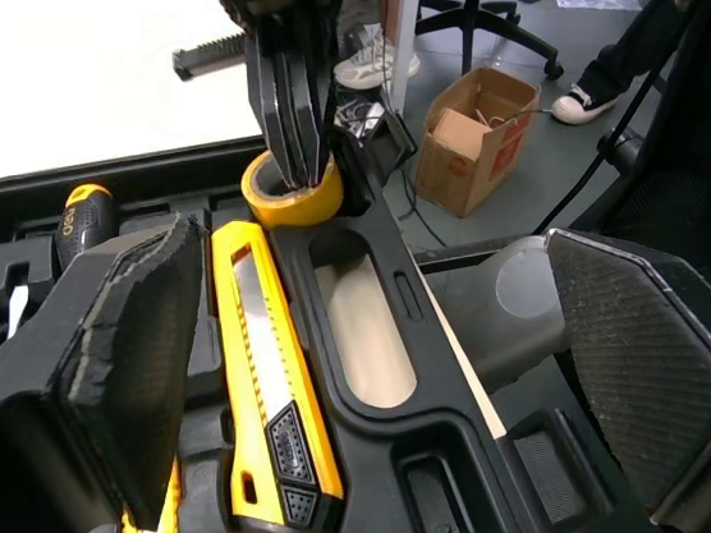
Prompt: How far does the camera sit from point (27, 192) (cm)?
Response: In this image, the depth of point (27, 192) is roughly 23.6 cm.

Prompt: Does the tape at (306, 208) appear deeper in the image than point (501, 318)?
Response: nope

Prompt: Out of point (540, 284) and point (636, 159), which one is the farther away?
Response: Depth comparison of point (540, 284) and point (636, 159): the farther is point (636, 159).

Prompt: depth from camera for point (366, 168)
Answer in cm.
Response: Point (366, 168) has a depth from the camera of 23.8 cm.

